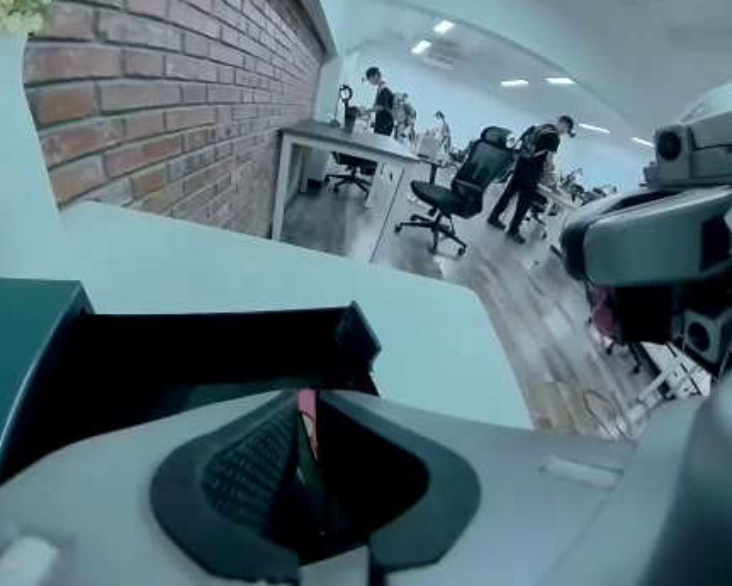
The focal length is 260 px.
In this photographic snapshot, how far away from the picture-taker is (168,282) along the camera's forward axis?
0.195 m

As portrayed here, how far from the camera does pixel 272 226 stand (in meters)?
1.580

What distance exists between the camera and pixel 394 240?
7.372 feet

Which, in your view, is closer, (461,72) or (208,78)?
(208,78)

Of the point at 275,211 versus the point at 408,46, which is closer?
the point at 275,211

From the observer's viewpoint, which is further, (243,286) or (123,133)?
(123,133)

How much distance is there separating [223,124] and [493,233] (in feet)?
11.086

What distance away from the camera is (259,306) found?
0.215m

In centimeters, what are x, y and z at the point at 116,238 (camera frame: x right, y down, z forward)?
(-28.8, -6.0, 20.5)

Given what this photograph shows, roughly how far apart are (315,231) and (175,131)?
152.9cm

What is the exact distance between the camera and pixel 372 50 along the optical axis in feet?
10.543

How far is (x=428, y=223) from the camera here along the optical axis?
2384mm

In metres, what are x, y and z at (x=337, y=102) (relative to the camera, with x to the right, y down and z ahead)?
(-0.202, -1.901, 2.174)

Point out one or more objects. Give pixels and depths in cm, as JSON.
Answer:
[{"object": "black box", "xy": [179, 359], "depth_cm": 13.5}]

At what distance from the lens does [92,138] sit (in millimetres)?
206

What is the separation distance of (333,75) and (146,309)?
2754 millimetres

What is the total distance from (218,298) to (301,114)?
6.642 feet

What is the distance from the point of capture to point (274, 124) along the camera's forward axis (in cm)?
110.9
